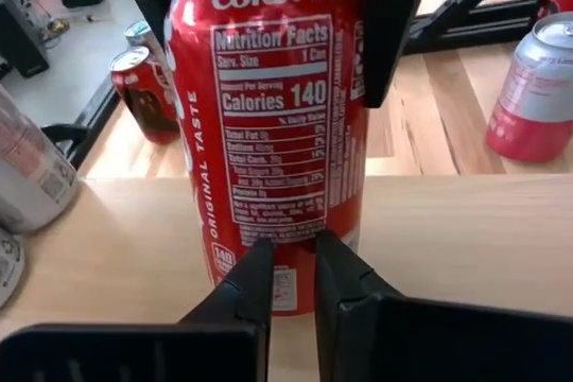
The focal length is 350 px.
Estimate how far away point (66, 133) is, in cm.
53.4
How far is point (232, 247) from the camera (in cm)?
11.5
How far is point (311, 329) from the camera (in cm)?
14.8
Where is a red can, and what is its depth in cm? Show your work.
Location: (144, 88)
Edge pixels: (123, 52), (175, 138)
Size in pixels = sqrt((175 - 123)^2 + (138 - 52)^2) = 100 px
Physical size ≈ 13.0 cm
Depth = focal length * physical size / size in pixels = 350 * 13.0 / 100 = 45.5 cm
